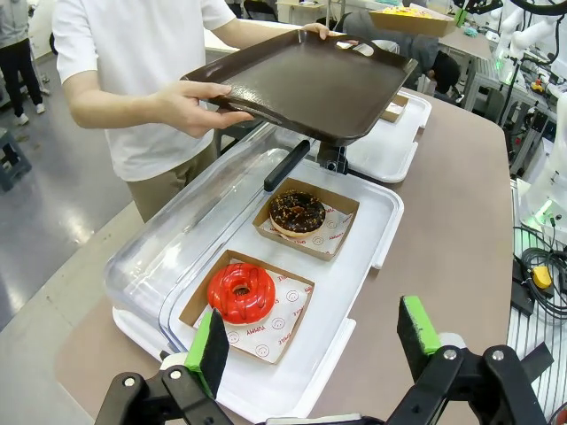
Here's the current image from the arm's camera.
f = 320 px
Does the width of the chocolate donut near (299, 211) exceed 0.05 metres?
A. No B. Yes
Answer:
B
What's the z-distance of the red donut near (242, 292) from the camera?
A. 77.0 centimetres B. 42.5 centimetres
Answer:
B
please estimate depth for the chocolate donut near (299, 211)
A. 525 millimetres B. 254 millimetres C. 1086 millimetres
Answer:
A
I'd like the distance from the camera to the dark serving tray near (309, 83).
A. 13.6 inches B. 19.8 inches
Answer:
B
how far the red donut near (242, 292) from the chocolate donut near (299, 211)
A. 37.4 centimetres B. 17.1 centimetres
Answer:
B
